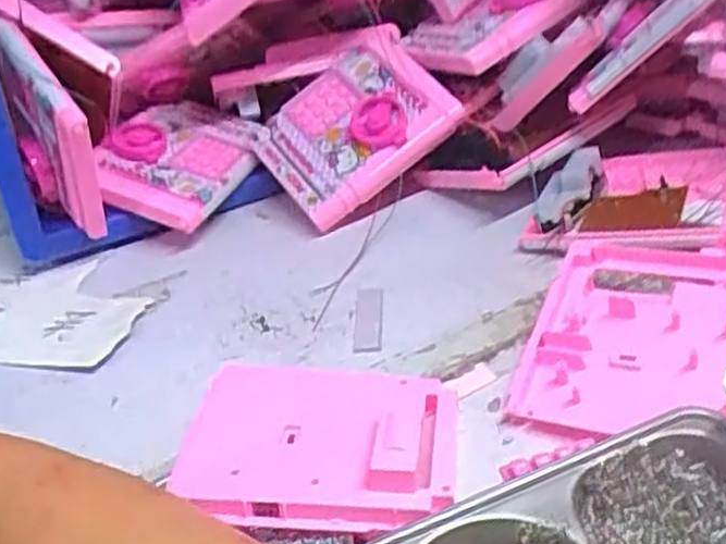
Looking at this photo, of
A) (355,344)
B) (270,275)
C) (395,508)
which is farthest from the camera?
(270,275)

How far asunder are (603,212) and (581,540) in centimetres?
32.5

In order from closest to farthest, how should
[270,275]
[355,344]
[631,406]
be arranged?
1. [631,406]
2. [355,344]
3. [270,275]

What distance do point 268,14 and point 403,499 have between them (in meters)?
0.472

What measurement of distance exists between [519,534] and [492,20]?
0.471 m

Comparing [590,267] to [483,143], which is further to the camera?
[483,143]

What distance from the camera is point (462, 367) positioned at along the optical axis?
0.558 metres

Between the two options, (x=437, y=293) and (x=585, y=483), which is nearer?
(x=585, y=483)

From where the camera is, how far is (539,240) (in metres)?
0.654

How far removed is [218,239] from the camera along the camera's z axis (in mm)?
727

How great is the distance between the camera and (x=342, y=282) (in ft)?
2.095

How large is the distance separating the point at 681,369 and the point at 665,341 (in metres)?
0.024

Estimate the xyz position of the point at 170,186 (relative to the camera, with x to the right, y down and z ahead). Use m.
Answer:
(-0.172, -0.076, 0.743)

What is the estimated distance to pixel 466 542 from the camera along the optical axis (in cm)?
41.7

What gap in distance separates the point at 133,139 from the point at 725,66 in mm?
484

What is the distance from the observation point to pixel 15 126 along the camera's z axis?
2.166 feet

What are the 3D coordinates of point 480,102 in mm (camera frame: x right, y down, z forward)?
(104, -150, 740)

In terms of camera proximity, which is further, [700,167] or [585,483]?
[700,167]

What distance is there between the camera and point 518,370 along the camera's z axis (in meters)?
0.541

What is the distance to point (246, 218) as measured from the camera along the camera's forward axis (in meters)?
0.761

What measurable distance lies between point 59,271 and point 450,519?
434 mm

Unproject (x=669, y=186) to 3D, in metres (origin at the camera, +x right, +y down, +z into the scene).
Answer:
(0.235, -0.065, 0.643)

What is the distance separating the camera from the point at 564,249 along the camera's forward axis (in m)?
0.619
